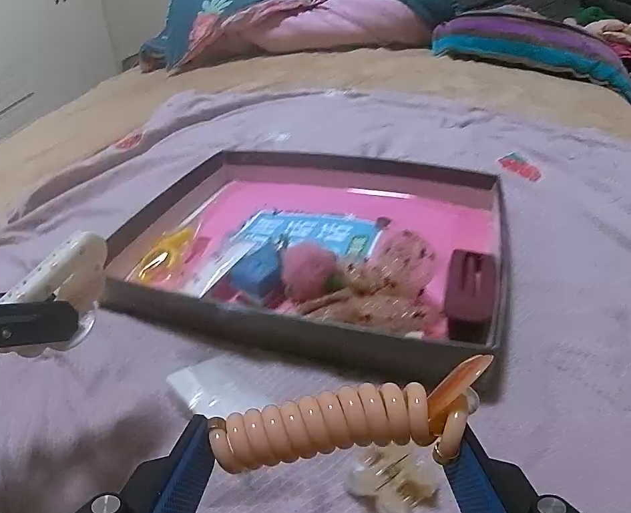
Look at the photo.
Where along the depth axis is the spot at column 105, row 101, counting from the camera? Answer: Approximately 1.126 metres.
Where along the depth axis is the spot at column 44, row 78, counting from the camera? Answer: Approximately 1.971 metres.
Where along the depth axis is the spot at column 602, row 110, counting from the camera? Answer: Approximately 0.702 metres.
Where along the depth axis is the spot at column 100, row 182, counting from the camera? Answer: Approximately 0.481 metres.
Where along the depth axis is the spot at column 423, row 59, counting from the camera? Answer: Approximately 1.020 metres.
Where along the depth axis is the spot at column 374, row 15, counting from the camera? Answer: Approximately 1.151 metres.
